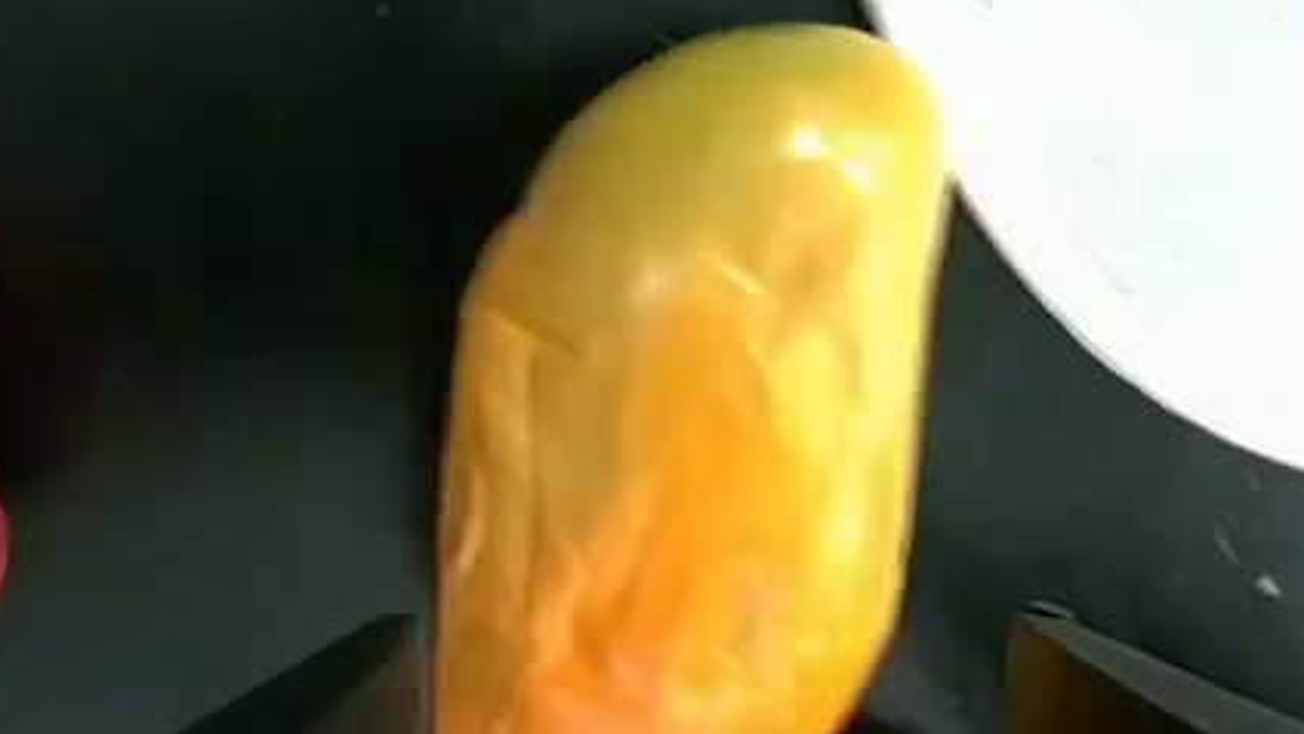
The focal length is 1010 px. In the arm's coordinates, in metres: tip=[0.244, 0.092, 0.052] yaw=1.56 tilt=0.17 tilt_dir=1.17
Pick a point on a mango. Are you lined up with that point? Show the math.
Mango: pixel (695, 445)
Going straight down, the gripper lands at: (705, 591)
Gap right in the image ~ -0.001 m
Gap up in the image ~ 0.018 m
Image right, in the arm's axes = (cos(yaw), sin(yaw)) = (cos(1.56), sin(1.56)) = (0.011, 1.000)
Image up, in the arm's axes = (-sin(yaw), cos(yaw)) = (-1.000, 0.011)
Move = gap right * image right + gap up * image up = -0.001 * (0.011, 1.000) + 0.018 * (-1.000, 0.011) = (-0.018, -0.001) m
New position = tip + move = (0.244, 0.092) + (-0.018, -0.001) = (0.226, 0.091) m
Distance to move = sqrt((-0.018)**2 + (-0.001)**2) = 0.018 m
Lined up (within 0.02 m)? 0.018 < 0.02, so yes
